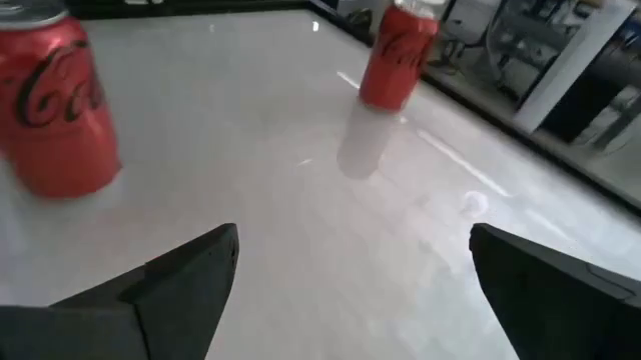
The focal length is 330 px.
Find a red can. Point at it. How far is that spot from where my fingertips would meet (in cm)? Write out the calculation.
Where the fingertips would meet: at (357, 237), depth ≈ 10.9 cm
Red can: at (408, 30), depth ≈ 33.9 cm
Forward = object depth - fingertip depth = 33.9 - 10.9 = 23.0 cm
Right of the fingertips ≈ 7.6 cm
Down from the fingertips ≈ -17.6 cm
Straight-line distance = √(forward² + right² + down²) = √(23.0² + 7.6² + (-17.6)²) = 29.9 cm
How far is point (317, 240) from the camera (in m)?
0.265
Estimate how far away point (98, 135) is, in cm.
21.9
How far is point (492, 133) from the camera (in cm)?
46.0
